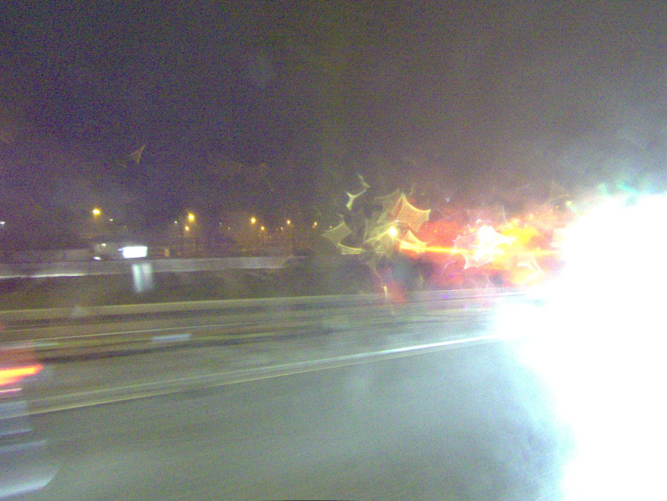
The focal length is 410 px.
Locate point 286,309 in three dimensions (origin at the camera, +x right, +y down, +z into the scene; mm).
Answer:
(-686, 818, 5884)

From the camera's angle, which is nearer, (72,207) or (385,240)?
(72,207)

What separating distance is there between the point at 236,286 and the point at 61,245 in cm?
450

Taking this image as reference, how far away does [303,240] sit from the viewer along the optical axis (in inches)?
760

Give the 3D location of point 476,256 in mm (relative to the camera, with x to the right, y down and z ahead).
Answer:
(5412, 209, 15841)

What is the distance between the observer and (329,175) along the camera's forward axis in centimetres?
736

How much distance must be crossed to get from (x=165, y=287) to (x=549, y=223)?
67.8ft

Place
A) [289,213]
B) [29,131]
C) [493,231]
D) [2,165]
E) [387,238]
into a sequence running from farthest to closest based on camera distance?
1. [493,231]
2. [289,213]
3. [387,238]
4. [29,131]
5. [2,165]

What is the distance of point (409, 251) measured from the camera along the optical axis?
13.9 meters

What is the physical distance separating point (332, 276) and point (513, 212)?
730 inches

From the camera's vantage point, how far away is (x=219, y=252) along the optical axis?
10.2m

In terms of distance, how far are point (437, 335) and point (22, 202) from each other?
10050 millimetres

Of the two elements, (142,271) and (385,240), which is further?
(385,240)

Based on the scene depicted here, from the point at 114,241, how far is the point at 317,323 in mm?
5903

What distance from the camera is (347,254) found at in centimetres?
1304

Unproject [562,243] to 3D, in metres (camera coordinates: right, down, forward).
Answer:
(13.59, -0.40, 25.18)

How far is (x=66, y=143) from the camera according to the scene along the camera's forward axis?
947cm

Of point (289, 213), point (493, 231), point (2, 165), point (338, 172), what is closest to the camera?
point (338, 172)

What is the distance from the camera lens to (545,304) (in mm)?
11522

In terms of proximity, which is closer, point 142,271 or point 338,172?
point 338,172

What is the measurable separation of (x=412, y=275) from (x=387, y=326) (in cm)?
625

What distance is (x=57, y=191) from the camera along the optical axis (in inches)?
360

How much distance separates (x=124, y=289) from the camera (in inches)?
332
